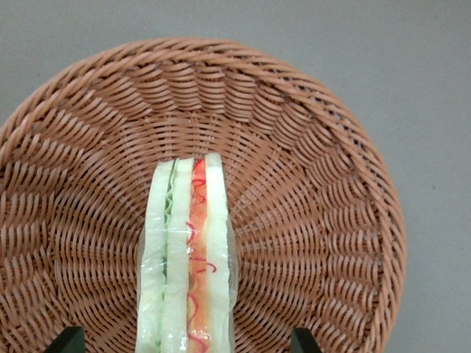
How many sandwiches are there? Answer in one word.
One
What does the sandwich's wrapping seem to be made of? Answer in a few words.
Clear plastic
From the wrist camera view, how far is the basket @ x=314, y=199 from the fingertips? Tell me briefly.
The distance separating the basket @ x=314, y=199 from the fingertips is 153 mm.
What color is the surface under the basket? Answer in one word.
Gray
